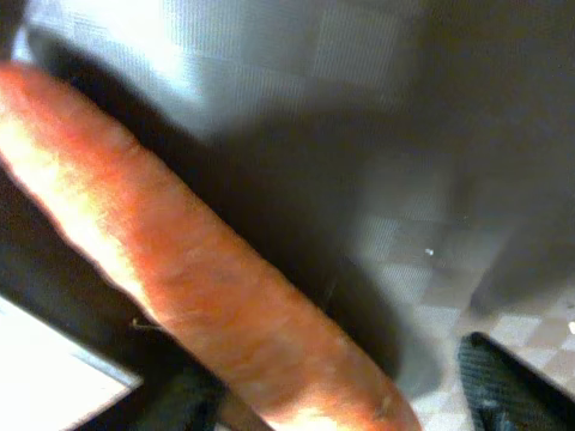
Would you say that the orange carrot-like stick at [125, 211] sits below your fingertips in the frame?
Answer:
no
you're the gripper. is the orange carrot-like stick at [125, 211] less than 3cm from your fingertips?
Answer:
no
